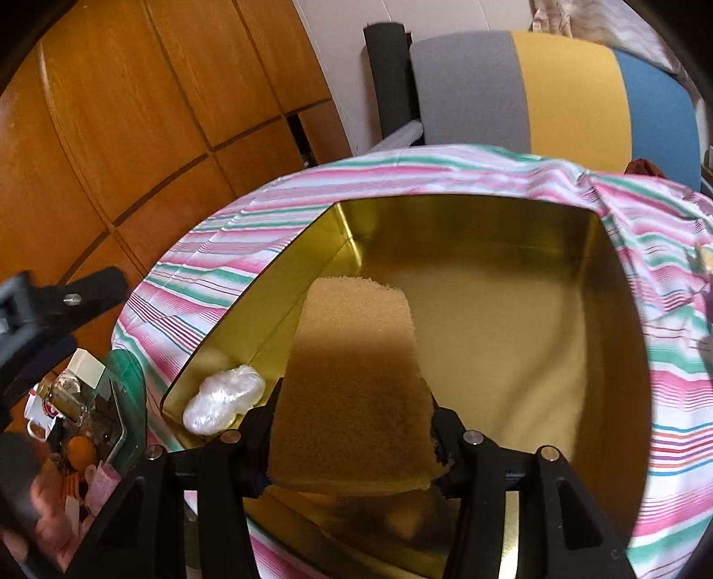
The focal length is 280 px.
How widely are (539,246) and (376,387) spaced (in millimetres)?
223

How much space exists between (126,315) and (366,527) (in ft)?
1.891

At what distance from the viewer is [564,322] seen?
0.512 feet

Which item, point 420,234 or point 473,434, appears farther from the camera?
point 420,234

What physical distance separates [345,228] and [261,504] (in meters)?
0.277

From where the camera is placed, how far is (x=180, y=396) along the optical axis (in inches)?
6.37

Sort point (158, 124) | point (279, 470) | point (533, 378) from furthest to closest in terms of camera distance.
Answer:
1. point (158, 124)
2. point (533, 378)
3. point (279, 470)

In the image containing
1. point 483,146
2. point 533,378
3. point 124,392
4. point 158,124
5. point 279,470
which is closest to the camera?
point 279,470

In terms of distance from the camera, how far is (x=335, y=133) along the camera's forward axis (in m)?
1.122

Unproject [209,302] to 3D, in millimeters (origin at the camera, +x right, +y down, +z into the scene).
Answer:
(-185, -9, 322)

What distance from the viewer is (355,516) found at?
4.77 inches

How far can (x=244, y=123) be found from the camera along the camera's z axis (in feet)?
2.373

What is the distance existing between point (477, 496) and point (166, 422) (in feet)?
0.583

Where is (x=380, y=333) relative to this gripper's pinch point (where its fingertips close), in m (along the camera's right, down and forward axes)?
(0.009, -0.028, -0.034)

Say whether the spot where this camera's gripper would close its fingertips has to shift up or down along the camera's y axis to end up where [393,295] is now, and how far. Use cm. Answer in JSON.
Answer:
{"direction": "up", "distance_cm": 4.2}

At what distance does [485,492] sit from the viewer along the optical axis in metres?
0.050

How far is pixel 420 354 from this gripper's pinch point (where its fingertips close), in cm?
7.2

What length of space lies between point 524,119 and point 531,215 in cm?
72.2

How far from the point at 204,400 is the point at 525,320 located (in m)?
0.234

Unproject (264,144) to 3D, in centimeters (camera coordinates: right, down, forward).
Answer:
(-31.1, -59.5, 81.8)

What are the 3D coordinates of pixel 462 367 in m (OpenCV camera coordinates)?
(0.074, 0.039, 0.166)

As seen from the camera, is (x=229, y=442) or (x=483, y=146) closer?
(x=229, y=442)

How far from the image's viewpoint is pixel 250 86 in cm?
68.3

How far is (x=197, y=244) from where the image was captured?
0.507 metres

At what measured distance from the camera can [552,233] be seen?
18.7 cm

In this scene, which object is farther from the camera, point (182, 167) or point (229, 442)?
point (182, 167)

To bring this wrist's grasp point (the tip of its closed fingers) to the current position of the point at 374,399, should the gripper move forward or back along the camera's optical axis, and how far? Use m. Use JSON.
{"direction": "back", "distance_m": 0.051}
